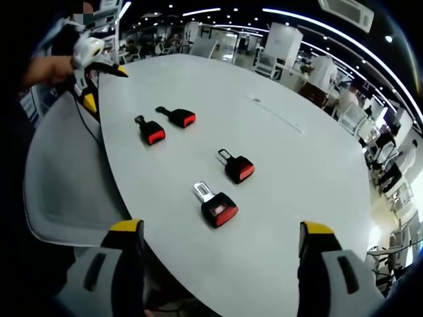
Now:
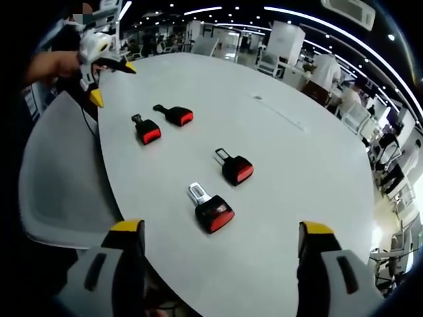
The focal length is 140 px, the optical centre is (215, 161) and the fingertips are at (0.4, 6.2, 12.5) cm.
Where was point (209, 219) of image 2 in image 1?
[215, 214]
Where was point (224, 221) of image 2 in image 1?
[229, 216]
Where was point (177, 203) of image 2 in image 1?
[183, 200]
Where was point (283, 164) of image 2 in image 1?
[281, 163]
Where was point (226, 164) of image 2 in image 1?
[228, 163]
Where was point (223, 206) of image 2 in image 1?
[228, 202]
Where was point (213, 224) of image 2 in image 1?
[219, 219]
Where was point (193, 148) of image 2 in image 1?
[196, 148]
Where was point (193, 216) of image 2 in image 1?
[199, 213]
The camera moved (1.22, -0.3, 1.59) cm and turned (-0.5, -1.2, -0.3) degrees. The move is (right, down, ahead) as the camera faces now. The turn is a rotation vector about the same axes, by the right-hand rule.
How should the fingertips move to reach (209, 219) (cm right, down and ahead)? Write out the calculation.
In image 1: (215, 214)
Lens distortion: small
With the camera's turn undone = (215, 214) rotated by (0.5, 1.2, 0.3) degrees = (218, 213)
Shift in x = 218 - 209 = 9 px, too small to triangulate
Depth by eye ≈ 19.2 cm
Right of the camera ≈ -0.9 cm
Down from the camera ≈ 8.3 cm
From the fingertips = (right, down, depth) - fingertips = (-0.9, 8.3, 19.2) - (0.4, 6.2, 12.5) = (-1.3, 2.1, 6.7) cm
Between the fingers? no
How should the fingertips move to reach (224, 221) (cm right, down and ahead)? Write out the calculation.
In image 1: (229, 216)
Lens distortion: small
With the camera's turn undone = (229, 216) rotated by (0.5, 1.2, 0.3) degrees = (232, 215)
Shift in x = 232 - 224 = 8 px, too small to triangulate
Depth by eye ≈ 20.0 cm
Right of the camera ≈ 1.3 cm
Down from the camera ≈ 9.1 cm
From the fingertips = (right, down, depth) - fingertips = (1.3, 9.1, 20.0) - (0.4, 6.2, 12.5) = (0.9, 2.9, 7.5) cm
Between the fingers? no
